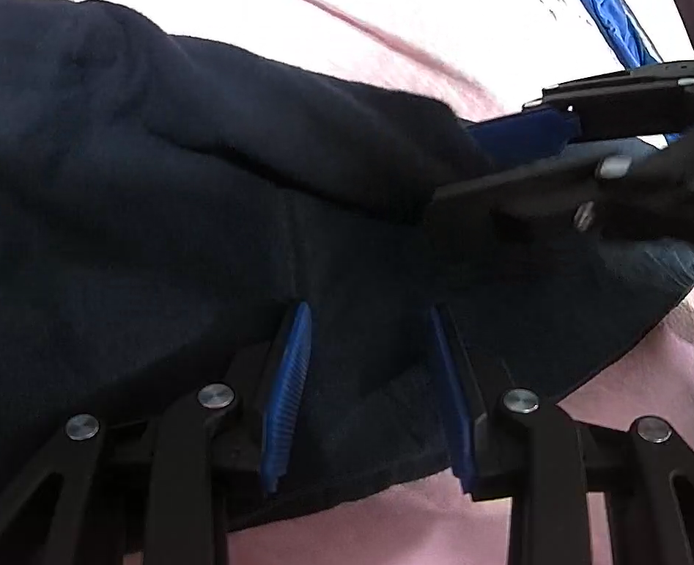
Find the distance between the spot at (193, 263) and the camera. (Unit: cm) Format: JSON

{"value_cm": 11}

I need the actual distance from the spot at (193, 263) to the spot at (561, 13), not the on-screen one. (Unit: cm) Format: JSON

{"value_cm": 51}

Range to the spot at (144, 188), in cm? Format: JSON

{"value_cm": 10}

Is the spot at (607, 436) or is the spot at (275, 144) the farther one from the camera? Format: JSON

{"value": "spot at (275, 144)"}

Distance of the spot at (561, 13) from the lens, in cm? Format: JSON

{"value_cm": 41}

What's the range from the camera to the spot at (65, 346), in cm? Format: JSON

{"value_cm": 9}

